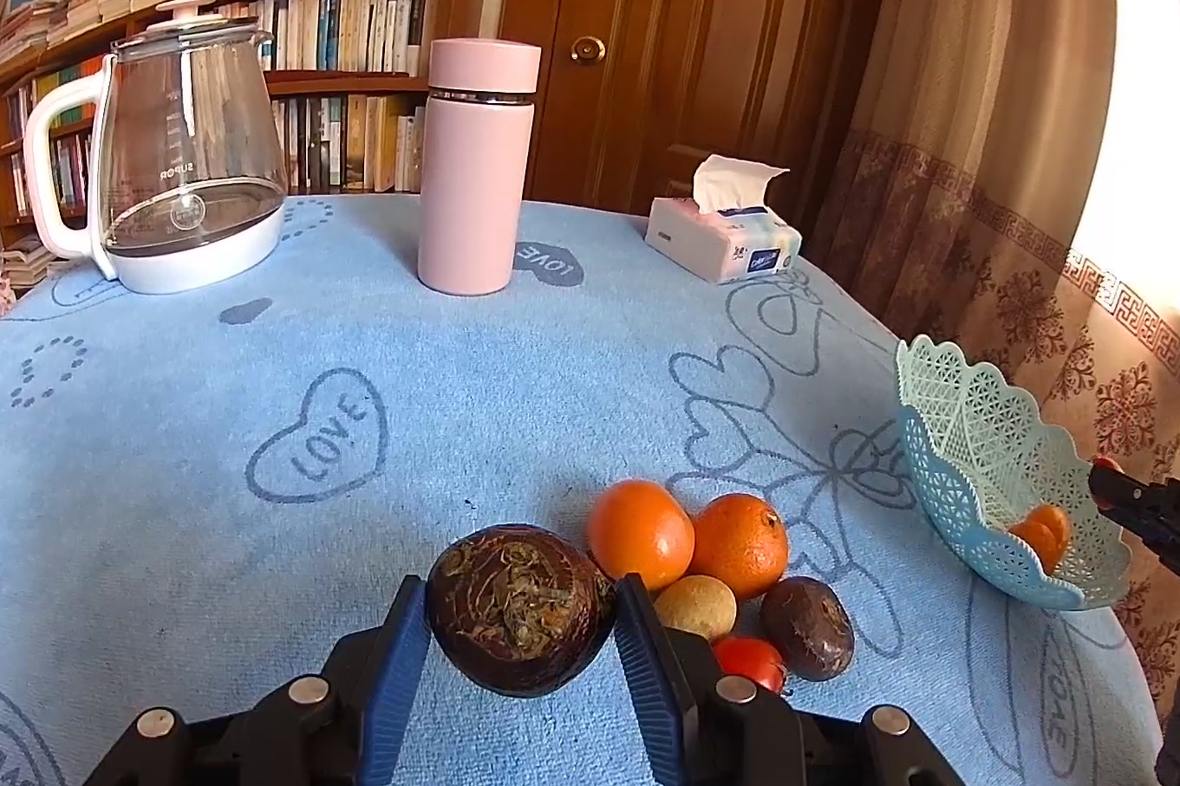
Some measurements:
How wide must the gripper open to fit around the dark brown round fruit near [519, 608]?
Around 1.6 in
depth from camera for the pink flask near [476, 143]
Around 10.5 in
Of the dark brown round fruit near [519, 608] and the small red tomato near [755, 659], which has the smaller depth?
The dark brown round fruit
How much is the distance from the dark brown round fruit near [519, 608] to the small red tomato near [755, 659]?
Around 3.4 in
